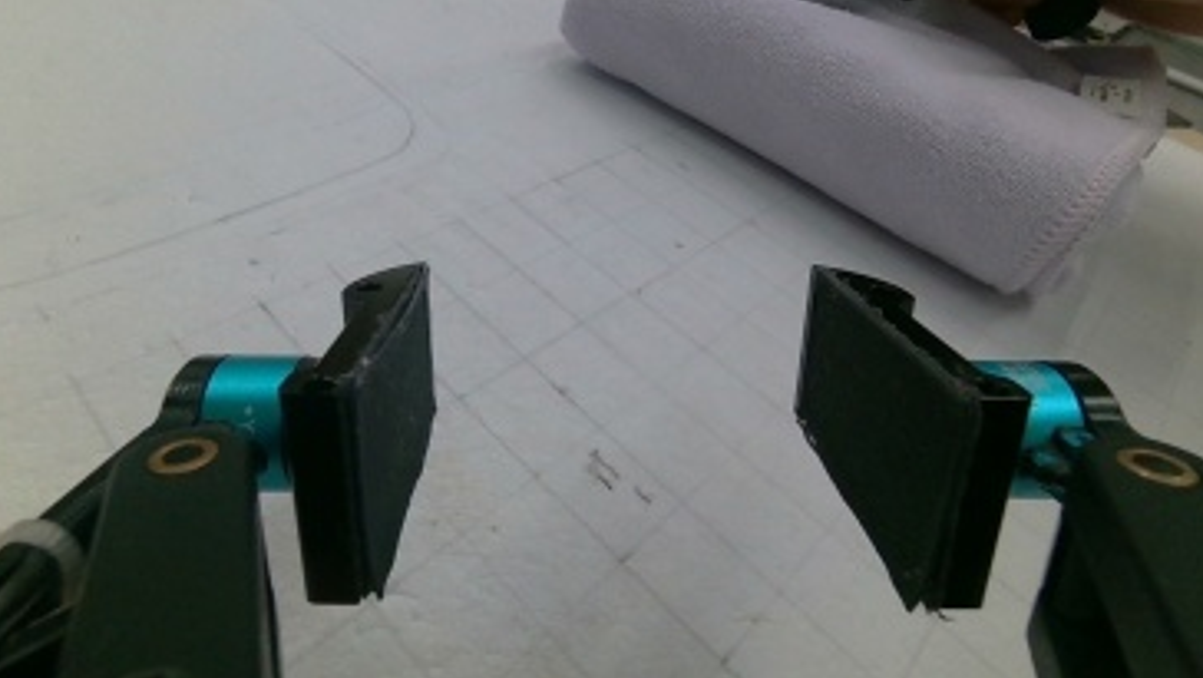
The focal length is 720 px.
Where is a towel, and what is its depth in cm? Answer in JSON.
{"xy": [970, 130], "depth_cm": 20.1}
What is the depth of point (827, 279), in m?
0.097
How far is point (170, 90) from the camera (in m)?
0.219
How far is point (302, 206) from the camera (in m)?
0.191
